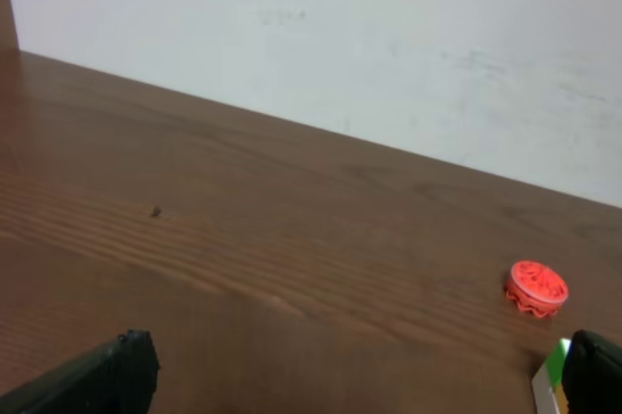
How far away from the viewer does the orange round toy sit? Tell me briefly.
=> Somewhere near 37.7 centimetres.
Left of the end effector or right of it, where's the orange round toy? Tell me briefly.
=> From what I can see, right.
